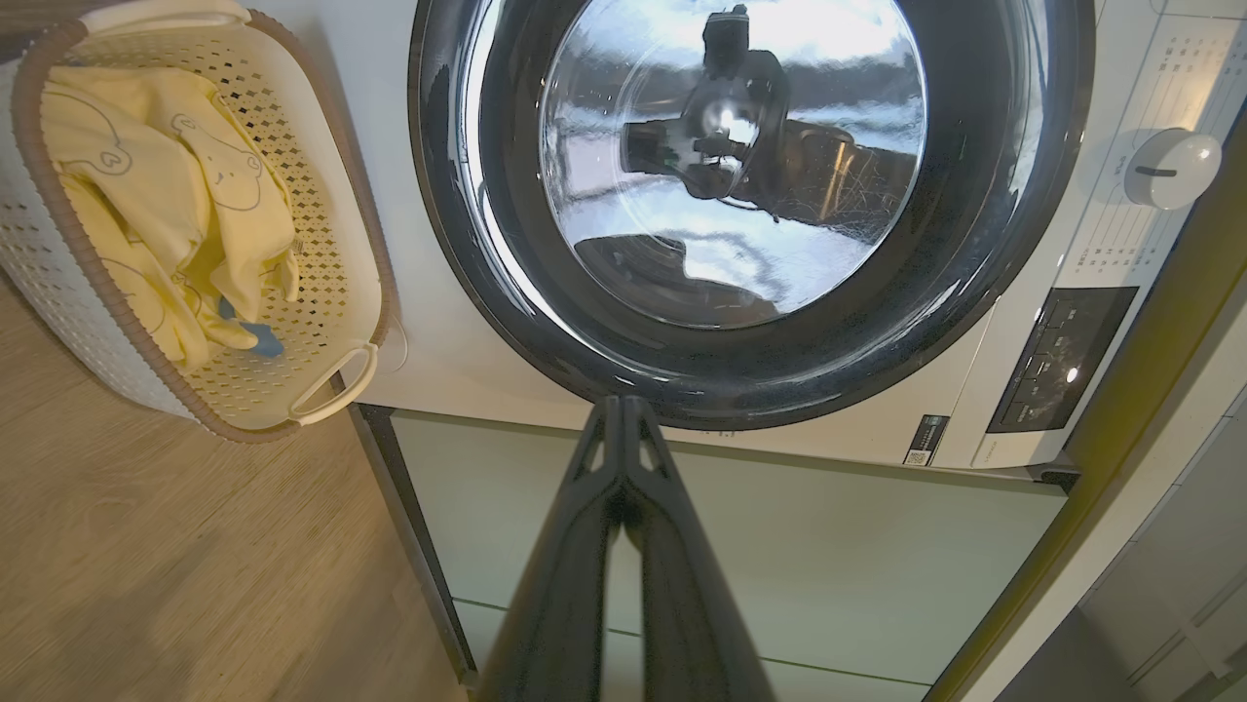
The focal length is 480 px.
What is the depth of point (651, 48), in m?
0.363
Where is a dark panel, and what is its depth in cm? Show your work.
Location: (1062, 357)
Endpoints: (1020, 432), (1096, 288)
Span in pixels = sqrt((1096 - 1020)^2 + (432 - 288)^2) = 163 px
Physical span ≈ 14.1 cm
Depth = focal length * physical span / span in pixels = 480 * 14.1 / 163 = 41.5 cm
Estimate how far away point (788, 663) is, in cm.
67.6
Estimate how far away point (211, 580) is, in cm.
46.3
